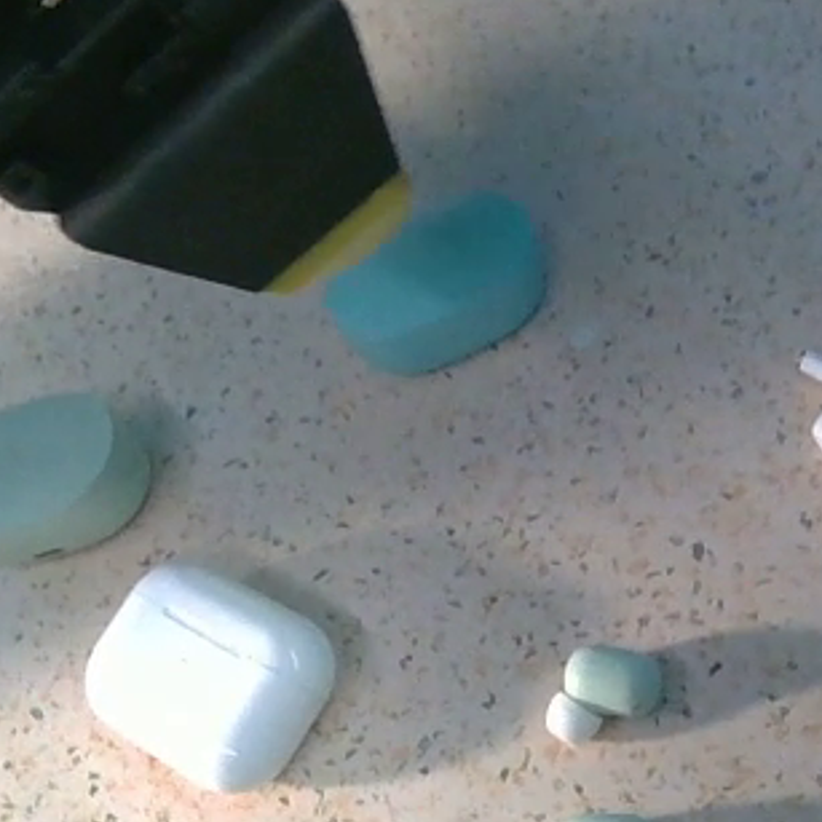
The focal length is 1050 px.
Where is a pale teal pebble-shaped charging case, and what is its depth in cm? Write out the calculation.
Location: (36, 480)
Opposite edges: (12, 407), (54, 556)
Size in the image = √((54 − 12)² + (556 − 407)²) = 155 px
Physical size ≈ 4.4 cm
Distance = focal length × physical size / size in the image = 1050 × 4.4 / 155 = 29.8 cm
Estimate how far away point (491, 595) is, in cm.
25.8
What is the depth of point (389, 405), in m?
0.292
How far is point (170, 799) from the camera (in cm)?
25.1
